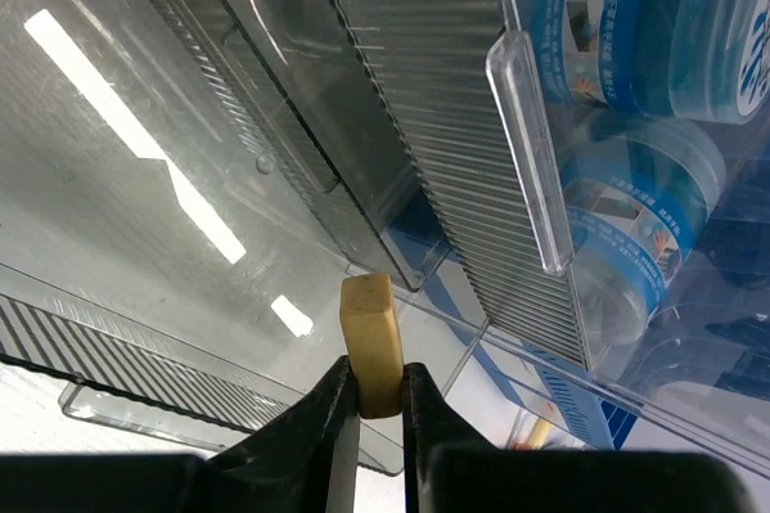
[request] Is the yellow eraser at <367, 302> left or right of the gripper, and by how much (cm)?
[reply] 0.3 centimeters to the left
